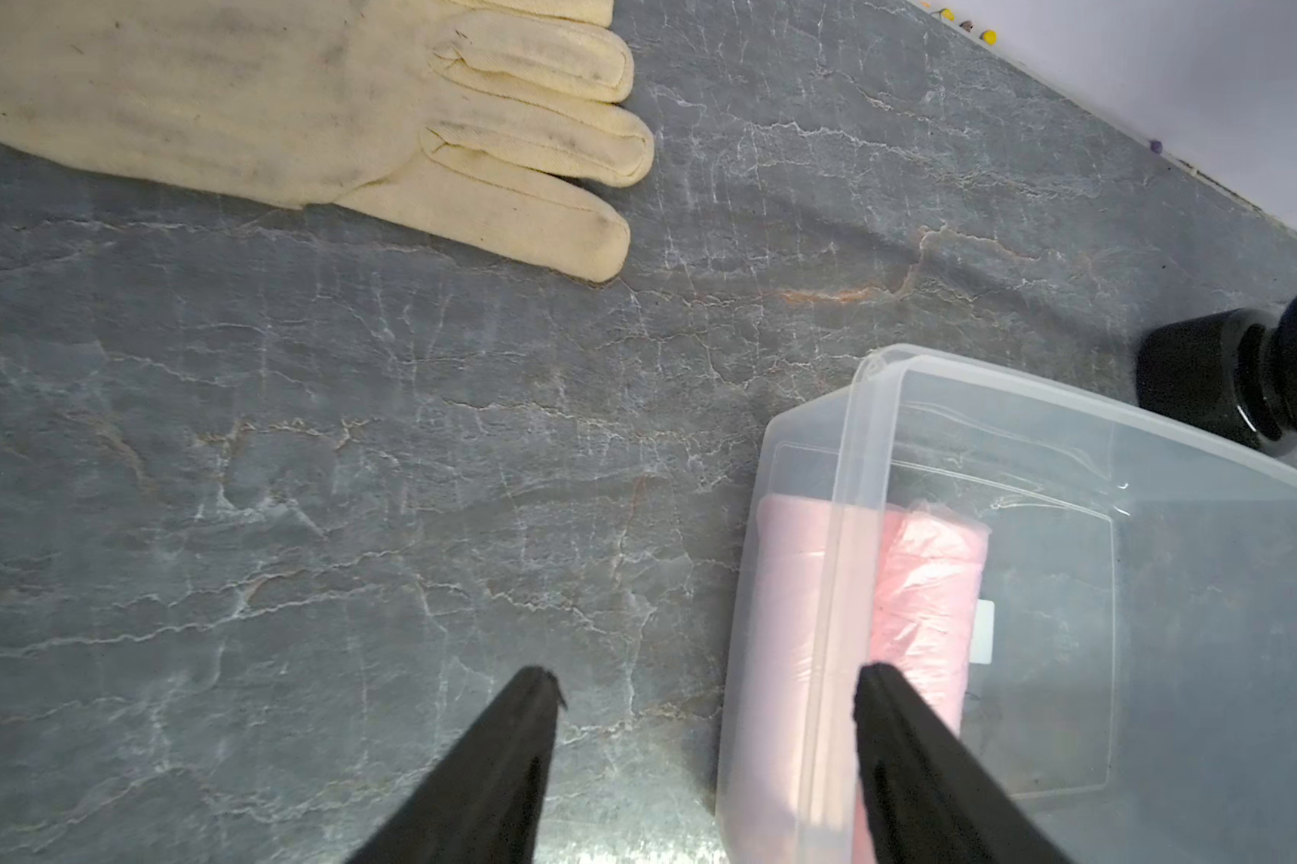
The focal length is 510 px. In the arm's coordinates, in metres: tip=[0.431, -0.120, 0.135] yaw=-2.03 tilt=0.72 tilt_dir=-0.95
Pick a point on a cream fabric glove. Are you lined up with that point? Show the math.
Cream fabric glove: at (397, 89)
Going straight down, the gripper lands at: (583, 585)
Gap right in the picture ≈ -0.077 m
Gap up in the picture ≈ 0.173 m
Picture right, in the arm's axes = (cos(yaw), sin(yaw)) = (cos(-2.03), sin(-2.03)) = (-0.443, -0.896)
Picture up, in the arm's axes = (-sin(yaw), cos(yaw)) = (0.896, -0.443)
Move = gap right × picture right + gap up × picture up = -0.077 × (-0.443, -0.896) + 0.173 × (0.896, -0.443) = (0.189, -0.008) m
Target = tip + move = (0.431, -0.120) + (0.189, -0.008) = (0.620, -0.128) m
Length of the move = √(0.189² + (-0.008)²) = 0.189 m
Lined up (within 0.02 m)? 0.189 ≥ 0.02, so no
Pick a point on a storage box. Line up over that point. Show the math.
Storage box: at (1171, 705)
Going straight down, the gripper lands at: (583, 585)
Gap right in the picture ≈ 0.371 m
Gap up in the picture ≈ -0.092 m
Picture right, in the arm's axes = (cos(yaw), sin(yaw)) = (cos(-2.03), sin(-2.03)) = (-0.443, -0.896)
Picture up, in the arm's axes = (-sin(yaw), cos(yaw)) = (0.896, -0.443)
Move = gap right × picture right + gap up × picture up = 0.371 × (-0.443, -0.896) + (-0.092) × (0.896, -0.443) = (-0.247, -0.292) m
Target = tip + move = (0.431, -0.120) + (-0.247, -0.292) = (0.184, -0.412) m
Length of the move = √((-0.247)² + (-0.292)²) = 0.382 m
Lined up before the move (within 0.02 m)? 0.382 ≥ 0.02, so no
